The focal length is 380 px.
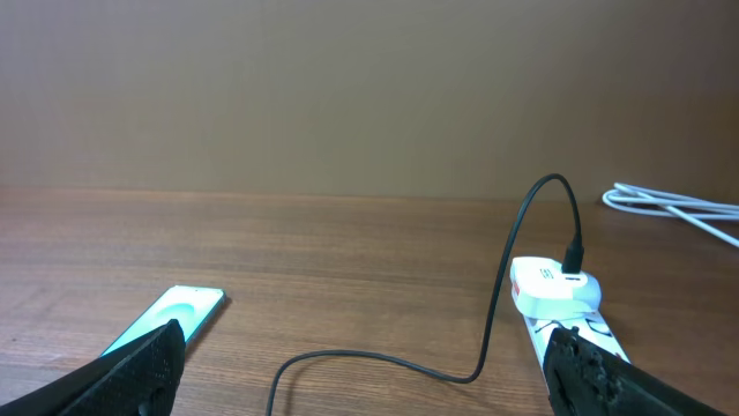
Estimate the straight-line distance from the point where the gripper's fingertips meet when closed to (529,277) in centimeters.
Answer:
28.3

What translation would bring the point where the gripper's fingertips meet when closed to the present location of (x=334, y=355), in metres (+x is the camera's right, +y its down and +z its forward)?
(-0.028, 0.096, 0.236)

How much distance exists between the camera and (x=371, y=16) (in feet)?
1.727

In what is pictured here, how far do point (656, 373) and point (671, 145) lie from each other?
0.410 m

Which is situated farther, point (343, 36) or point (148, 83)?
point (148, 83)

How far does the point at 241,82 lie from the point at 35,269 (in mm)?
369

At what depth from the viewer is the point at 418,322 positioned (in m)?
0.365

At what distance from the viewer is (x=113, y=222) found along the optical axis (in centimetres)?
57.3

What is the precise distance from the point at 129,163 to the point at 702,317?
83.8 centimetres

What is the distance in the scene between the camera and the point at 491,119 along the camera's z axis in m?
0.572

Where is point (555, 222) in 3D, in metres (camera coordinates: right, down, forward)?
(0.283, 0.023, 0.555)

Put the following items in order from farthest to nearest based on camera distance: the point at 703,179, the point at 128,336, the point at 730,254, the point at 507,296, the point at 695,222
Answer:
1. the point at 703,179
2. the point at 695,222
3. the point at 730,254
4. the point at 507,296
5. the point at 128,336

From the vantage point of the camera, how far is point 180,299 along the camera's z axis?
0.389 meters

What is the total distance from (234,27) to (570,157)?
55.1 cm

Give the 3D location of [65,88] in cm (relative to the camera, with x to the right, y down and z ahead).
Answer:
(-50.3, -19.8, 62.0)

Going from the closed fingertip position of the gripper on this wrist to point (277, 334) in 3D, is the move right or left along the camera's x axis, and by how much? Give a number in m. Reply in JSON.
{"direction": "left", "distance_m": 0.083}

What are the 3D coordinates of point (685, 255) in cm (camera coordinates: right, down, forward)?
(40.5, 6.2, 47.0)

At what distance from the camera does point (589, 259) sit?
46.4 centimetres

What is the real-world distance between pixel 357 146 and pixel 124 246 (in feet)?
1.202

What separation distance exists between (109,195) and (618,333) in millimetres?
781

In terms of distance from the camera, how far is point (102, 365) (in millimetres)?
69

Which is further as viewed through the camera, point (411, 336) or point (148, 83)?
point (148, 83)

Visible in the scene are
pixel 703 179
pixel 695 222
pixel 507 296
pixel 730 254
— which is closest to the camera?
pixel 507 296

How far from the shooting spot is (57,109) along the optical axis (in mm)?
638

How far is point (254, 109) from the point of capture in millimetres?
603

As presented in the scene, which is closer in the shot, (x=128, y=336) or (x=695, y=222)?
(x=128, y=336)

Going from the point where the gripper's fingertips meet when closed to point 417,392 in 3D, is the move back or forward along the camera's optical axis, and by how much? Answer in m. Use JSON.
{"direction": "forward", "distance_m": 0.200}
